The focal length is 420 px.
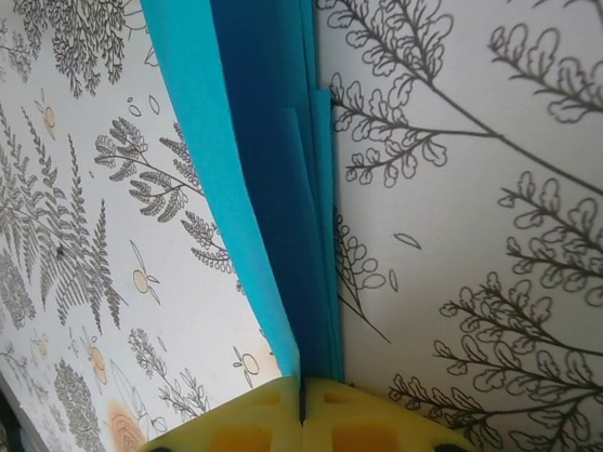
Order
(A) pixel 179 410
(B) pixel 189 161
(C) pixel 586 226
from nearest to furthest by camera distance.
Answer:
(C) pixel 586 226 → (B) pixel 189 161 → (A) pixel 179 410

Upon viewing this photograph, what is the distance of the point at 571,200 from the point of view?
0.054 meters

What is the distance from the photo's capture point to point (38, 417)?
0.282 m

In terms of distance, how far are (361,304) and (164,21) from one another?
7.0cm

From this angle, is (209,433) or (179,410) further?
(179,410)

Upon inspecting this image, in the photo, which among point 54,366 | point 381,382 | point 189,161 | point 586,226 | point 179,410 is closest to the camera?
point 586,226

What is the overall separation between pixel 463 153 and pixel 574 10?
0.81 inches

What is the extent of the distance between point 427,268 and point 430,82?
29mm

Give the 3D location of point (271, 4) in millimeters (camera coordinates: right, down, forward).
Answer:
(-5, -37, 71)

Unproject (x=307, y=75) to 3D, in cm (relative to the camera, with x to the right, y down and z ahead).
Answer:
(0.1, -2.6, 7.5)

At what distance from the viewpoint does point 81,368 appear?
19.7 cm

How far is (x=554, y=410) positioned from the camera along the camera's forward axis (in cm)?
6.1

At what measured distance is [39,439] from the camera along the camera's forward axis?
11.60 inches

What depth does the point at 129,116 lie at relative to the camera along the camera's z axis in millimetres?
119

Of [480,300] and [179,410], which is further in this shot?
[179,410]

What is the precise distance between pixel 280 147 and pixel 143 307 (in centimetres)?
9.0

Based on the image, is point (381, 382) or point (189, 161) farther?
point (189, 161)

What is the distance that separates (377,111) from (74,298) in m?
0.166

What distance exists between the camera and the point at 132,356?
0.154m

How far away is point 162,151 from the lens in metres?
0.112

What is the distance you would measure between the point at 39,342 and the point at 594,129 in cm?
27.2

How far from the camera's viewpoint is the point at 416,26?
0.204 feet

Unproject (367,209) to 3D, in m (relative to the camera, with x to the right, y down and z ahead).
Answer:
(0.012, -0.003, 0.074)
